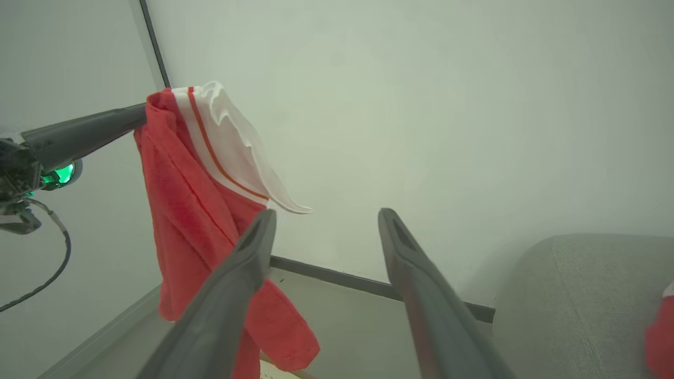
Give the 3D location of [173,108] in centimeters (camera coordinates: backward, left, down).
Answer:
(-17.9, 11.4, -5.8)

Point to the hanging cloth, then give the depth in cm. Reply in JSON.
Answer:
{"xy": [195, 210], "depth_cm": 17.1}

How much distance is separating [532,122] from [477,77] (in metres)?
0.119

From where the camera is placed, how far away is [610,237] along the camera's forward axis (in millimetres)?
385

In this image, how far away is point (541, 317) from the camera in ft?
1.062

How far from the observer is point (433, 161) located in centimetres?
51.7

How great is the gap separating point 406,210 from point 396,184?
6.7cm

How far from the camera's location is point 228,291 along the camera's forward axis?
0.073 metres

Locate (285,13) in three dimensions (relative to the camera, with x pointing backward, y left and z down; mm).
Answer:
(-519, 101, -362)

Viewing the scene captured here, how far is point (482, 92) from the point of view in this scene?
1.417 feet

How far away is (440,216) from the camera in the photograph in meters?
0.560

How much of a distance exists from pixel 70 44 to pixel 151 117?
0.661 metres

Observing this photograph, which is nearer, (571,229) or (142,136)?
(142,136)

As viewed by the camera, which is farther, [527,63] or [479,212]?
[479,212]

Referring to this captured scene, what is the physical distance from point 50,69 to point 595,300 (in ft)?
3.369

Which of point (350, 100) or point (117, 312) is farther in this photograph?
point (117, 312)

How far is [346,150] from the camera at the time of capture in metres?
0.592

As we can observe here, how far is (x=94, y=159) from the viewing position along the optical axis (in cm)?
59.7
